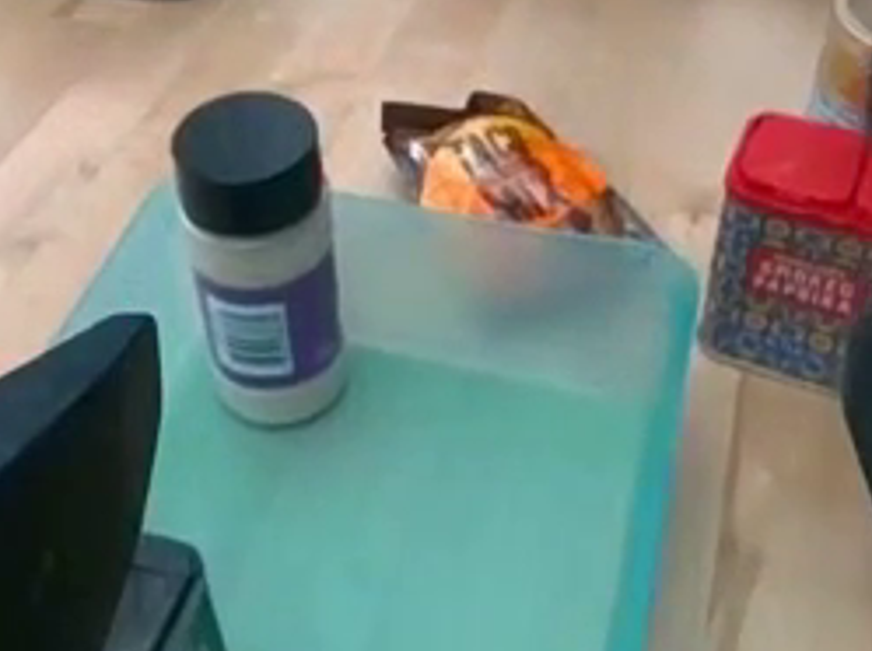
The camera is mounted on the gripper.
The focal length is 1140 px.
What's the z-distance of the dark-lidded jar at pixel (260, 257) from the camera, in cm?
Looks like 34.2 cm.
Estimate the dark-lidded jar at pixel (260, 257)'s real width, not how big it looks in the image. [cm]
Around 4.5 cm across.
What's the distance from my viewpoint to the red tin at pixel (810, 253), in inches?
14.3 in or so.
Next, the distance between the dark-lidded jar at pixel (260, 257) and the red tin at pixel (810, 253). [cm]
~17.5 cm
